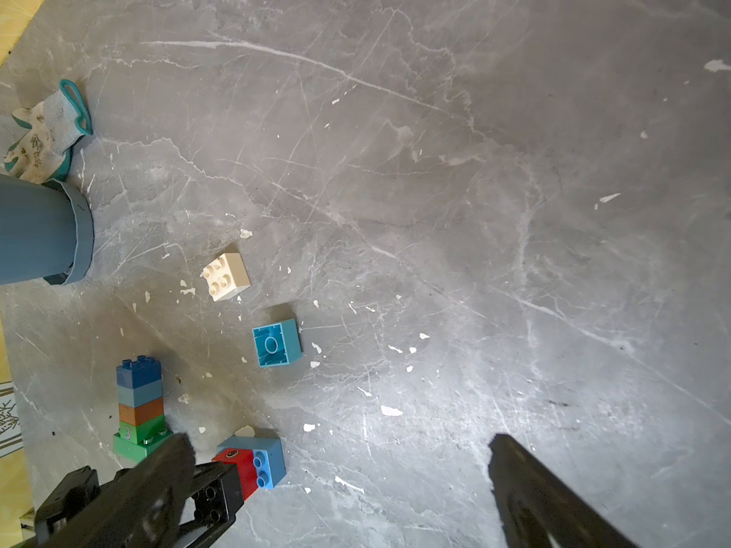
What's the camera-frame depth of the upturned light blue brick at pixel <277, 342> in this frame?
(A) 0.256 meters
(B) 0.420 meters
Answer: A
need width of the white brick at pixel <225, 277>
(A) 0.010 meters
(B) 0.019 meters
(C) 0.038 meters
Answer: C
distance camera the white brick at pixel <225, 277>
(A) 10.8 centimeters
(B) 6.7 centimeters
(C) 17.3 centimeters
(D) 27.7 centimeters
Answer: D
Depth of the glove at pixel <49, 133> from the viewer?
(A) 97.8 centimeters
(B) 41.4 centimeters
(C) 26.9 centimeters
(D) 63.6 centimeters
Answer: B
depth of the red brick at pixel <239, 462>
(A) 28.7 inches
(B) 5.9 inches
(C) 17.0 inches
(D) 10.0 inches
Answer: D
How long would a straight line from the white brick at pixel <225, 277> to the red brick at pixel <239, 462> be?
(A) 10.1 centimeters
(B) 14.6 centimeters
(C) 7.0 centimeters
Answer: B
